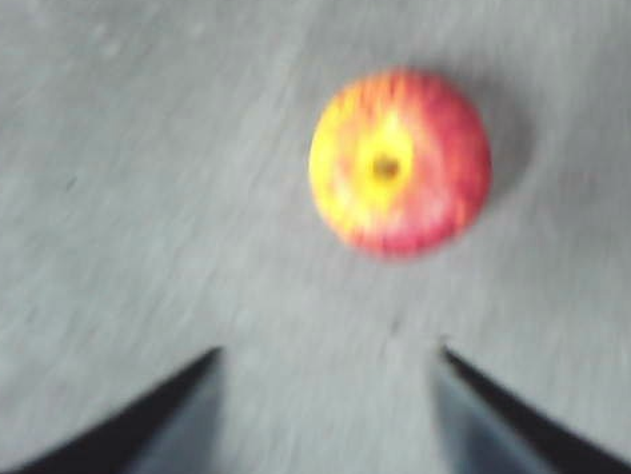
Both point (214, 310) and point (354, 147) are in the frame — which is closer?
point (354, 147)

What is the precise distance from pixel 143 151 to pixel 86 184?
0.124 ft

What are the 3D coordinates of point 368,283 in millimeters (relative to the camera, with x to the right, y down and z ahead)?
(26, 22, 286)

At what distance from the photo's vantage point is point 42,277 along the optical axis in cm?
33.3

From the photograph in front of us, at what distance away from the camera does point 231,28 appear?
31.6 centimetres

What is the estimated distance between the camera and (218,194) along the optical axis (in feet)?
1.018

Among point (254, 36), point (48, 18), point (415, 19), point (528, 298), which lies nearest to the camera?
point (528, 298)

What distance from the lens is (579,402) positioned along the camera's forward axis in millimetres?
258

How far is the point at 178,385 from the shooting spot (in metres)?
0.109

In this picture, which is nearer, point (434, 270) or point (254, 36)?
point (434, 270)

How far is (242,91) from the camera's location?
311 mm

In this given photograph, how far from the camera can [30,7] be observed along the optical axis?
0.350m

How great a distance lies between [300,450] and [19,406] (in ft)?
0.517

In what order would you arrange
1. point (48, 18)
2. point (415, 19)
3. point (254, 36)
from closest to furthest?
1. point (415, 19)
2. point (254, 36)
3. point (48, 18)

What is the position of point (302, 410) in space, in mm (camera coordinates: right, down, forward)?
(-6, 84, 289)

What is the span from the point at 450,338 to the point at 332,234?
7.4 cm

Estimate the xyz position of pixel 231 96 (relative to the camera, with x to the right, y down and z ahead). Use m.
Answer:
(-0.043, -0.072, 0.313)

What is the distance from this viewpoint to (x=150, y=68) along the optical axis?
326 mm

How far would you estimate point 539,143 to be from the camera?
0.271 metres

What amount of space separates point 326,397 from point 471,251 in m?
0.097

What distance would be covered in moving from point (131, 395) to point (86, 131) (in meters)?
0.144

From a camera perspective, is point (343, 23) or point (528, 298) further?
point (343, 23)
